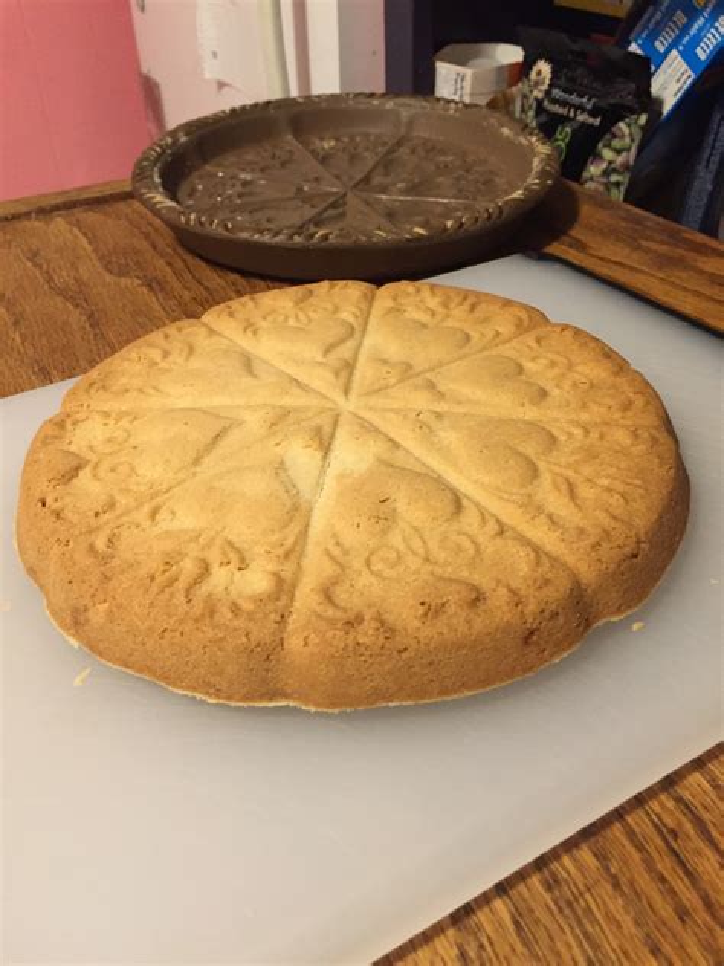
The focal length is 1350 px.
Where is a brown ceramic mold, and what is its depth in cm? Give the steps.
Position in the image: (344, 185)
Edges: (133, 188), (555, 176)
Span in the image = sqrt((555 - 133)^2 + (188 - 176)^2) = 422 px
True span: about 25.9 cm
Distance = focal length * true span / span in the image = 1350 * 25.9 / 422 = 82.9 cm
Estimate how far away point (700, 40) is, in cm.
83.0
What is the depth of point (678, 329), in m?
0.72
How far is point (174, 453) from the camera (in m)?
0.62
